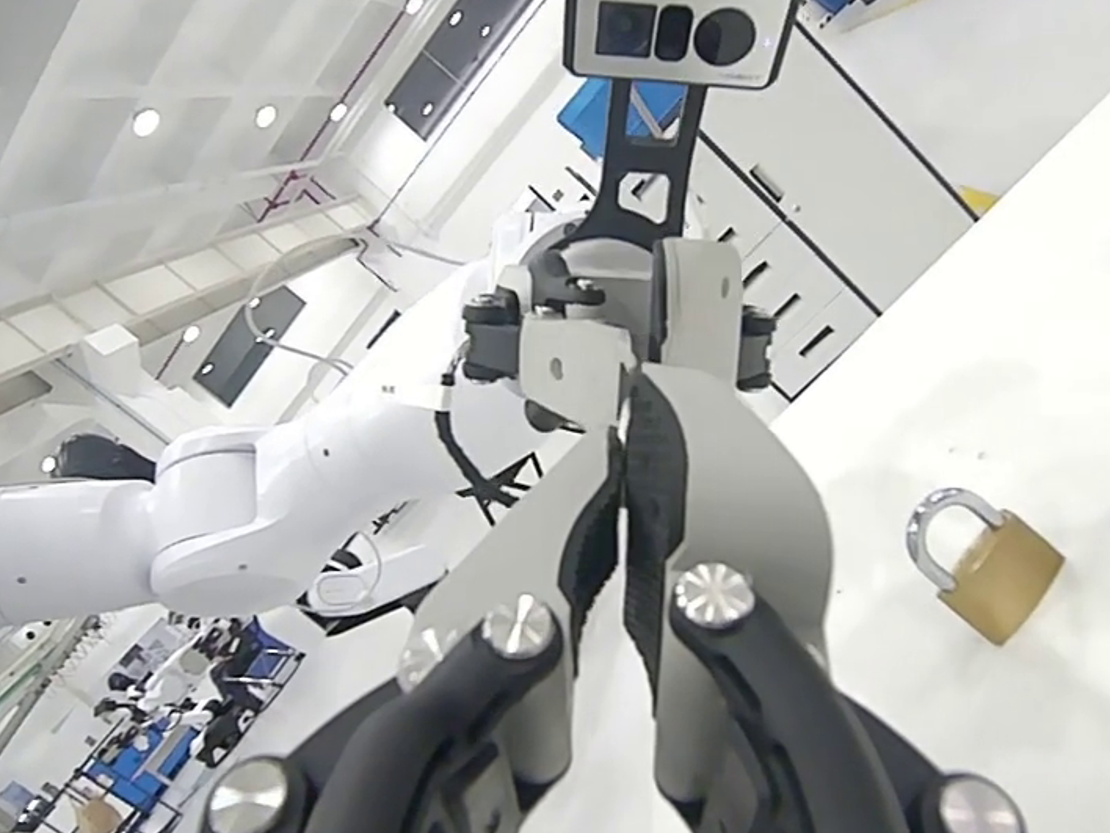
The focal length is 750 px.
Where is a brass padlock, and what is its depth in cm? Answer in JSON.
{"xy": [993, 570], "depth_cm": 28.5}
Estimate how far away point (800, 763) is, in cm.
7.0
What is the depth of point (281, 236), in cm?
575.3
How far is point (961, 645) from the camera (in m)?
0.304
